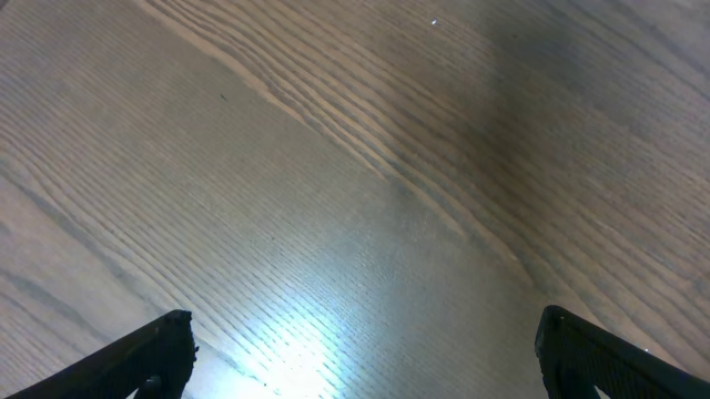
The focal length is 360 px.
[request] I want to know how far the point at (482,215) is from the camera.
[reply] approx. 0.279 m
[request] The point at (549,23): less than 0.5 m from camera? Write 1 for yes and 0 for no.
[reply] 1
